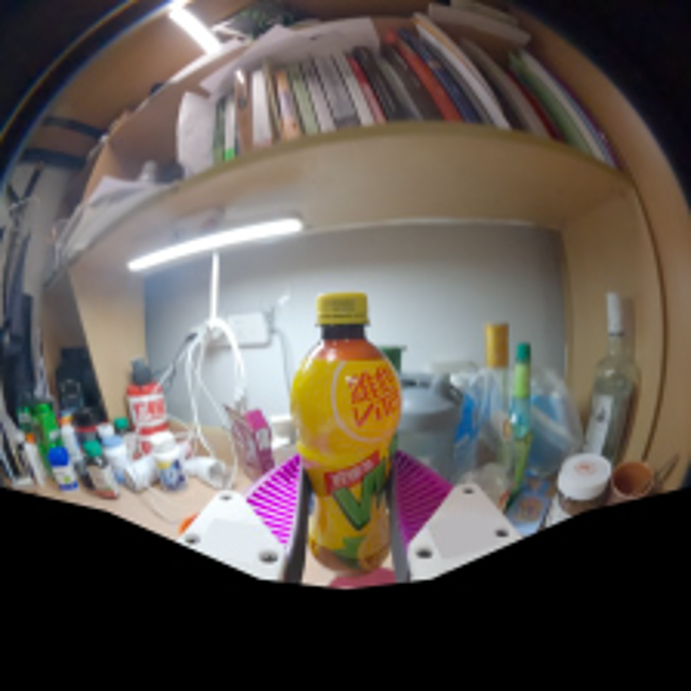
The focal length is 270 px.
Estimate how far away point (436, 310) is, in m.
0.533
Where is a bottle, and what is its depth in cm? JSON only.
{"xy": [347, 393], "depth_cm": 9.4}
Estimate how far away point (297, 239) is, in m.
0.580
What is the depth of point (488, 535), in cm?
5.7
